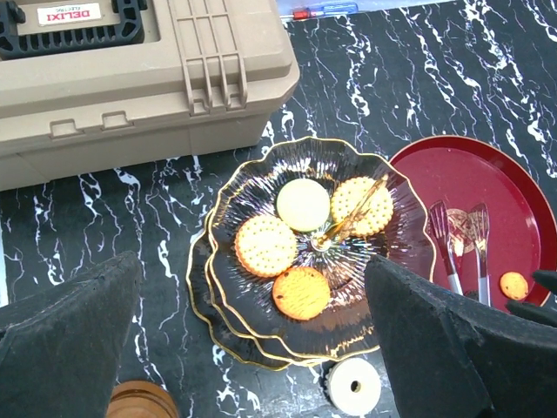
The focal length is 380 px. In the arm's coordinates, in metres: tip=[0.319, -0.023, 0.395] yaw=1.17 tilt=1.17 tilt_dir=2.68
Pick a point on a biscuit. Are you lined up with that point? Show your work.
Biscuit: at (300, 291)
Where the gripper would land, going straight down: (228, 287)
Gap right in the image: about 0.054 m
Gap up in the image: about -0.002 m
Image right, in the arm's axes = (cos(yaw), sin(yaw)) = (cos(1.17), sin(1.17)) = (0.390, 0.921)
Image up, in the arm's axes = (-sin(yaw), cos(yaw)) = (-0.921, 0.390)
Move = gap right * image right + gap up * image up = 0.054 * (0.390, 0.921) + (-0.002) * (-0.921, 0.390) = (0.023, 0.049) m
Goal = tip + move = (0.319, -0.023) + (0.023, 0.049) = (0.342, 0.026) m
Distance to move = sqrt(0.023^2 + 0.049^2) = 0.054 m
Lined up (within 0.02 m)? 0.054 >= 0.02, so no
